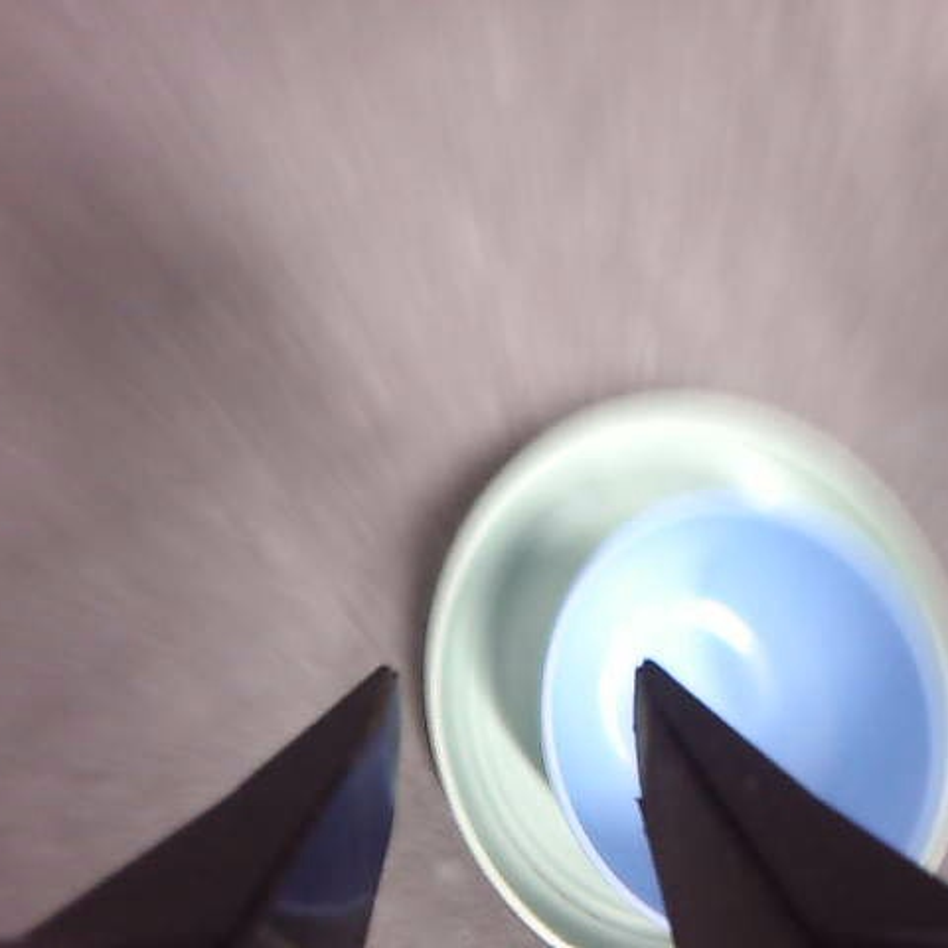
Teleop check — nudging the hand 30 cm forward, would it still be short of the bowl located at x=771, y=607? True or false?
False
left/right distance from the fingertips to the bowl located at x=771, y=607
(Unit: centimeters) Use signs: + is left.
-9.3
